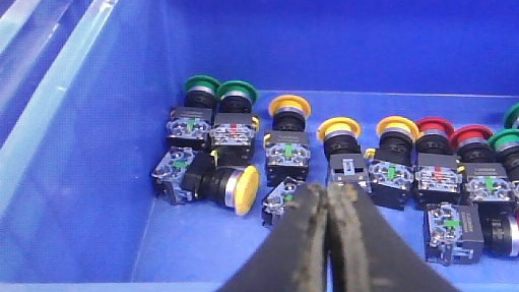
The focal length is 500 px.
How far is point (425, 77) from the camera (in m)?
0.496
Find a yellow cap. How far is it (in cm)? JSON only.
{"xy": [247, 186], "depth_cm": 37.7}
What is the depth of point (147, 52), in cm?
37.9
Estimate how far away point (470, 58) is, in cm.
48.2
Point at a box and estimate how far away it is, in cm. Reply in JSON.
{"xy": [452, 28], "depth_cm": 46.0}
